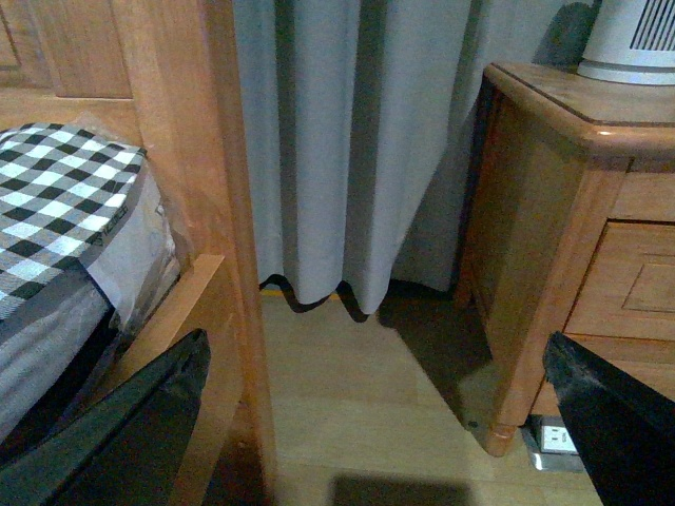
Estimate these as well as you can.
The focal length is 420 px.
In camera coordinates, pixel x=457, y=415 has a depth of 71 centimetres.
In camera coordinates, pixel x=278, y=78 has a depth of 70 centimetres.
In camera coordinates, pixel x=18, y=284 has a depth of 19 centimetres.
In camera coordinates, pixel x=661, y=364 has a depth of 49 centimetres.
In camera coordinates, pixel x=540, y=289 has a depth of 46 centimetres.
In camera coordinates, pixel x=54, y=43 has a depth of 28 centimetres.
